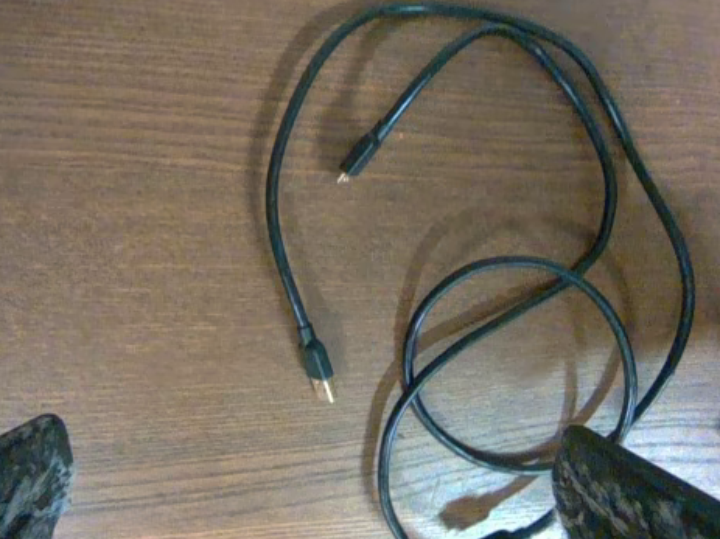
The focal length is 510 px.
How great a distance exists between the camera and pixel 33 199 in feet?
0.716

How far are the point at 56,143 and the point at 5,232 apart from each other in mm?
46

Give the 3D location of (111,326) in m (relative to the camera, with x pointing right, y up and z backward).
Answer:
(-0.117, -0.027, -0.230)

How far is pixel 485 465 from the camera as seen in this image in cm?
28.0

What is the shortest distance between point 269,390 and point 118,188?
121 millimetres

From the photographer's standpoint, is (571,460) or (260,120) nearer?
(571,460)

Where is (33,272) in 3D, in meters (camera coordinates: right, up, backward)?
(-0.150, -0.001, -0.220)

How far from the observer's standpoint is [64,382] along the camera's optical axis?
0.742ft

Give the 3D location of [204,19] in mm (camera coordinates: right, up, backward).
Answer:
(-73, 118, -232)

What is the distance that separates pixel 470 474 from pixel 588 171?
17.9 cm

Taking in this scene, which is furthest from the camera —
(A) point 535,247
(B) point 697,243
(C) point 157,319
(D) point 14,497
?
(B) point 697,243

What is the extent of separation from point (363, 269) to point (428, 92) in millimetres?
97

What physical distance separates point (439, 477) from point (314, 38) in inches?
9.33

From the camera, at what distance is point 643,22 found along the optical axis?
28.8 centimetres

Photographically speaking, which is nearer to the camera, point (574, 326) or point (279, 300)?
point (279, 300)

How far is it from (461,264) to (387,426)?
0.305 ft

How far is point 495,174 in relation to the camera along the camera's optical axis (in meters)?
0.273

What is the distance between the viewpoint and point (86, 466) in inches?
9.08

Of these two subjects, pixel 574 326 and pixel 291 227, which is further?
pixel 574 326

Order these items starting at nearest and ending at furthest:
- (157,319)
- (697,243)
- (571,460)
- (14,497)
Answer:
(14,497) < (571,460) < (157,319) < (697,243)

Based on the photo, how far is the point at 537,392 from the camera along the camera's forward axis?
287 millimetres

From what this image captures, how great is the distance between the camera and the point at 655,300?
302mm

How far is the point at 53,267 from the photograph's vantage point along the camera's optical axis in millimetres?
222
